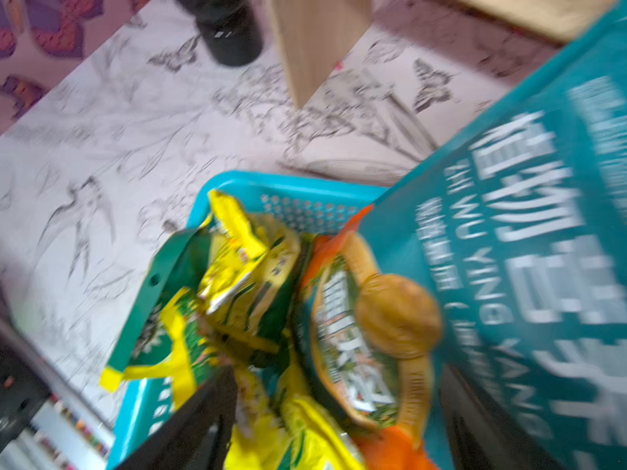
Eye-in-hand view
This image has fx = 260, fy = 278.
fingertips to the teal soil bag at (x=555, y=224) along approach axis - 3 cm
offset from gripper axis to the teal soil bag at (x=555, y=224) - Right by 8 cm, up by 4 cm
